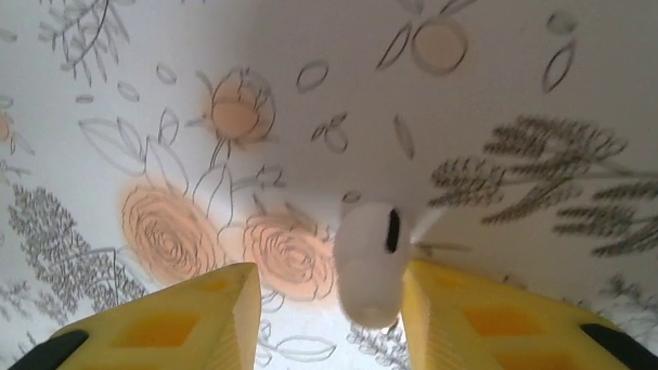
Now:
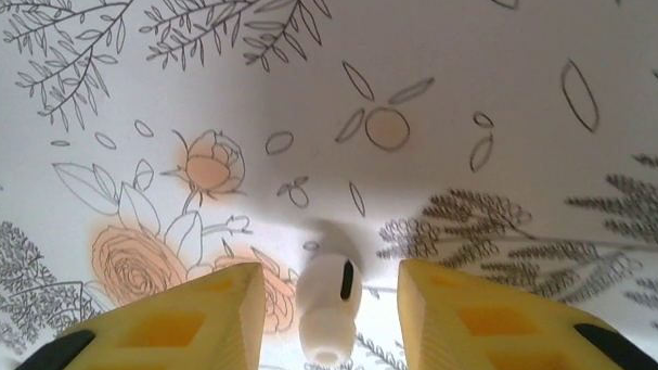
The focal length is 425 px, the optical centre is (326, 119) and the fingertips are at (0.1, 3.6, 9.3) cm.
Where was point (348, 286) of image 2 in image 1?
[394, 242]
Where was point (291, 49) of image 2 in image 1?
out of view
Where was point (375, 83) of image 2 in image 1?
out of view
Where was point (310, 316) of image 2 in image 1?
[352, 278]
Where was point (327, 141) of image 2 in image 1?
[368, 69]
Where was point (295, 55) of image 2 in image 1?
out of view
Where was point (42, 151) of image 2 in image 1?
[68, 109]
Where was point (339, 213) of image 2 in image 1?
[383, 155]
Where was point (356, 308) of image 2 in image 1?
[403, 265]
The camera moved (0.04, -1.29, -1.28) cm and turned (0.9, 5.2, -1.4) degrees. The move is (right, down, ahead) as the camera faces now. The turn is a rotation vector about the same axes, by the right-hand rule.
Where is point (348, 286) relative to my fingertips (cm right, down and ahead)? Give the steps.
Match in image 1: (394, 242)
Lens distortion: small
Without the rotation = (394, 242) rotated by (-0.9, -5.2, 1.4) degrees = (352, 249)
Shift in y = 249 - 286 = -37 px
Pixels from centre = 249 - 119 = 130 px
Depth = (focal length × move down - pixels from centre × move ahead) / shift = (425 × (-1.29) - 130 × (-1.28)) / (-37) = (-548.25 - (-166.4)) / (-37) = -381.85 / (-37) = 10.3 cm
Right of the camera = (x - centre x) × depth / focal length = (348 - 326) × 10.3 / 425 = 0.5 cm
Down from the camera = (y - centre y) × depth / focal length = (286 - 119) × 10.3 / 425 = 4.0 cm
From the fingertips = (right, down, depth) - fingertips = (0.5, 4.0, 10.3) - (0.1, 3.6, 9.3) = (0.4, 0.4, 1.0) cm
Would the fingertips close on that exact spot? maybe
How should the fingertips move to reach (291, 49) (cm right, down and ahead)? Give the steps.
Match in image 1: out of view, so can't triangulate
Estimated depth ≈ 8.9 cm
Right of the camera = (x - centre x) × depth / focal length = (291 - 326) × 8.9 / 425 = -0.7 cm
Down from the camera = (y - centre y) × depth / focal length = (49 - 119) × 8.9 / 425 = -1.5 cm
From the fingertips = (right, down, depth) - fingertips = (-0.7, -1.5, 8.9) - (0.1, 3.6, 9.3) = (-0.8, -5.1, -0.4) cm
Would the fingertips close on that exact spot? no
